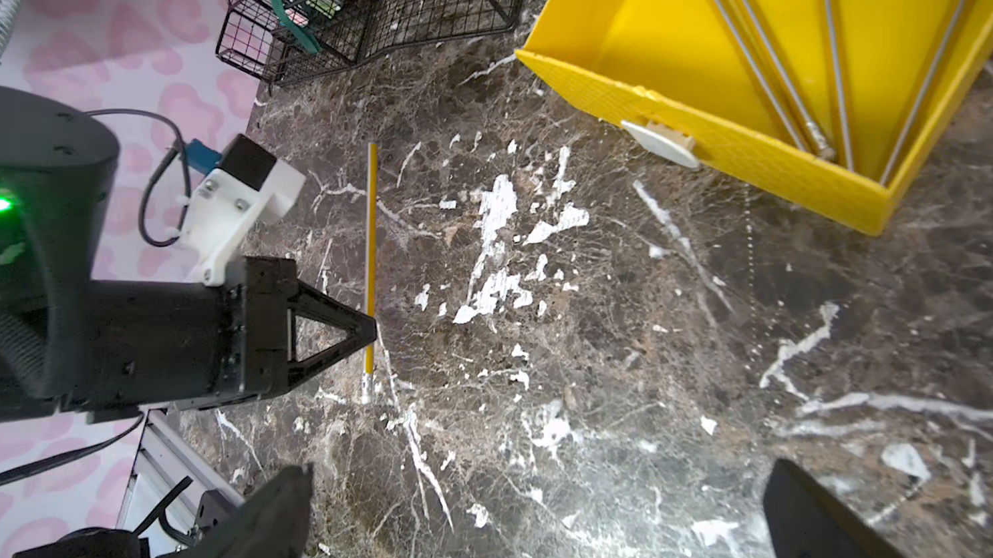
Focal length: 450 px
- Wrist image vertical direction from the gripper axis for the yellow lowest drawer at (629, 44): up
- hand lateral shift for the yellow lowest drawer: right: 2.4 inches
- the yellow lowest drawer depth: 11.2 inches
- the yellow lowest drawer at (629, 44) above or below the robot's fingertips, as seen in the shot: above
